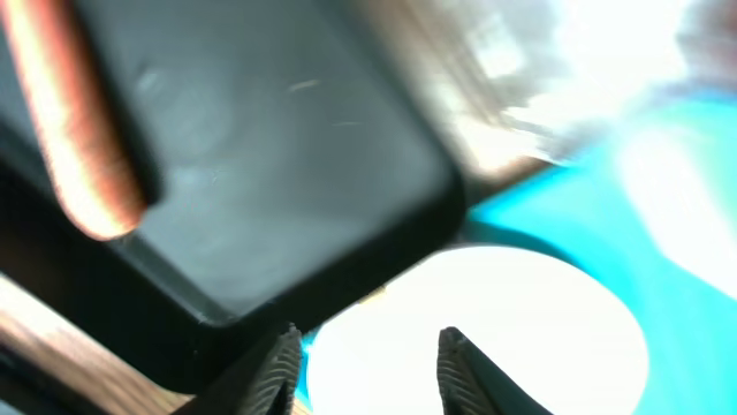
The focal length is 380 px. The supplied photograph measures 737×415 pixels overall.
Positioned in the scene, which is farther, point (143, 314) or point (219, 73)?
point (143, 314)

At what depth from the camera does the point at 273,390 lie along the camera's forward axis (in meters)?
0.073

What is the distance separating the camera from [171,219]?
19.0 centimetres

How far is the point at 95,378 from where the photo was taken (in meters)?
0.232

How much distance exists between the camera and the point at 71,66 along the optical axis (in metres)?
0.156

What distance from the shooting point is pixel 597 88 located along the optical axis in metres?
0.162

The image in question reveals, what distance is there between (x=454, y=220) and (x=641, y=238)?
9.9 centimetres

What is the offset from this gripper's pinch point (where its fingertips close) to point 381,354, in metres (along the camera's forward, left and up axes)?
(0.111, -0.008, -0.046)

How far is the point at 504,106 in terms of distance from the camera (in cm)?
16.5

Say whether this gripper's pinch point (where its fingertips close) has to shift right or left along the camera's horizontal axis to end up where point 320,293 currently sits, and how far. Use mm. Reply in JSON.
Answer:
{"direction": "left", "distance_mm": 26}

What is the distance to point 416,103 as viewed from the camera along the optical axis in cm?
16.5

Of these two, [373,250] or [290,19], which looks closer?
[290,19]

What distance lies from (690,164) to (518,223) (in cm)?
8.3

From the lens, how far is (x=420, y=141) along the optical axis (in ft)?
0.566

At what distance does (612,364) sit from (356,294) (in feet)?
0.478

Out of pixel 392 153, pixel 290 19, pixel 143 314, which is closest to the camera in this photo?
pixel 290 19

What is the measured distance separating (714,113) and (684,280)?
92 millimetres

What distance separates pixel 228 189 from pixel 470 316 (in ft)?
0.452

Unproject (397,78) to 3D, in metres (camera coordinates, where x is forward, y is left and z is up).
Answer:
(0.161, -0.012, 0.056)

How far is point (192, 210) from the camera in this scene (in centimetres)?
18.8

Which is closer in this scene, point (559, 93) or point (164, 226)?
point (559, 93)

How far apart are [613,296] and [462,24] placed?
0.144m

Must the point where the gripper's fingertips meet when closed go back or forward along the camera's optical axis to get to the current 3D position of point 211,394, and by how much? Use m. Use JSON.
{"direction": "back", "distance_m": 0.036}

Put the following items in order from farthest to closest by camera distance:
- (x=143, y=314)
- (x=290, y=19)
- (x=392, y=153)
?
(x=143, y=314)
(x=392, y=153)
(x=290, y=19)

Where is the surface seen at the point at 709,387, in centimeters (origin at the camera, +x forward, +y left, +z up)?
(23.7, -21.8, -11.4)

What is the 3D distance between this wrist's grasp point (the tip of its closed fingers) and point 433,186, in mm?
102

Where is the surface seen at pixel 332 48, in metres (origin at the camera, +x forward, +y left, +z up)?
(0.157, 0.016, 0.067)
